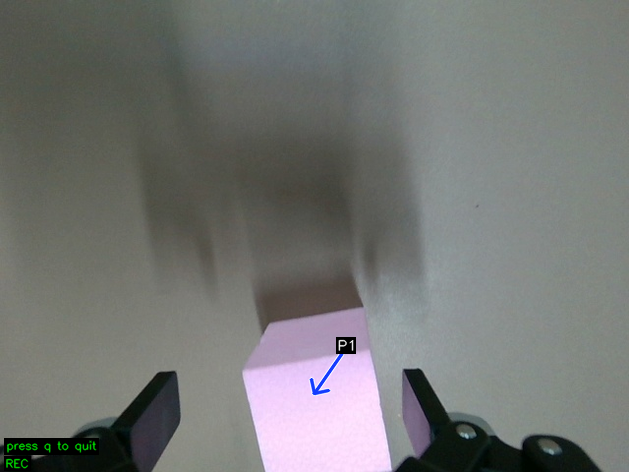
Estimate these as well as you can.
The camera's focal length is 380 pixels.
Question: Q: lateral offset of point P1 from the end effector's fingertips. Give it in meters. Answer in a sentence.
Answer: Measured sideways from the fingers, the position of point P1 is 0.010 metres right.

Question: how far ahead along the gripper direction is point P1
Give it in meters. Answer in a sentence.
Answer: The approach-axis offset between the TCP and point P1 is 0.007 metres.

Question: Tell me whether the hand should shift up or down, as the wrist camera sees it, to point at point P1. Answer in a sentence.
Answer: For the jaws to point directly at point P1, the camera frame direction is down.

